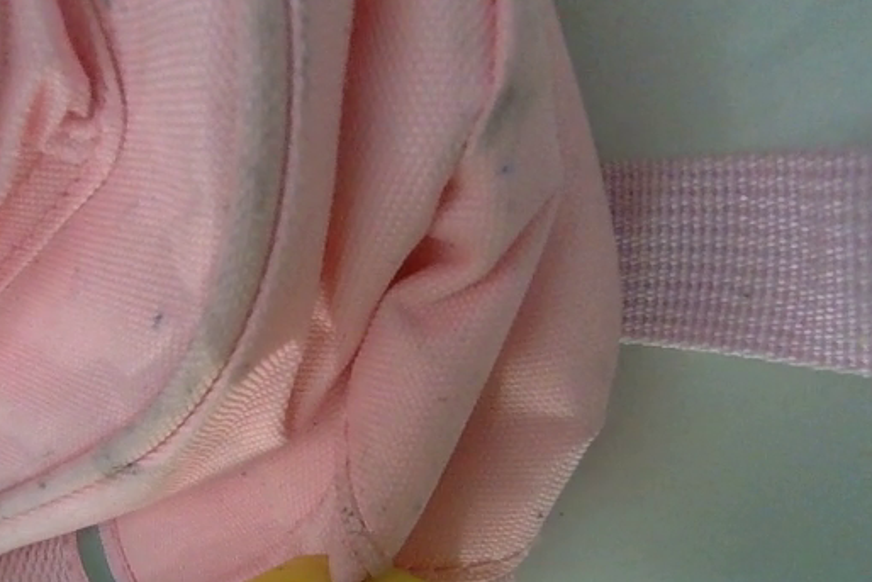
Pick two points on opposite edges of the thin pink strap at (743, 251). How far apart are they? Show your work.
Actual span ≈ 2.6 cm
Edges: (743, 153), (743, 355)
Span in the image = 355 - 153 = 202 px
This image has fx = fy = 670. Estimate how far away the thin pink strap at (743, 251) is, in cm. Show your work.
Depth = focal length × actual span / span in the image = 670 × 2.6 / 202 = 8.6 cm
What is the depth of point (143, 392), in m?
0.089
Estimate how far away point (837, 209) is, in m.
0.078
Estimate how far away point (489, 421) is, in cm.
8.6
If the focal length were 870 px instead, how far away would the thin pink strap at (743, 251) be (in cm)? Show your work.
Depth = focal length × actual span / span in the image = 870 × 2.6 / 202 = 11.2 cm
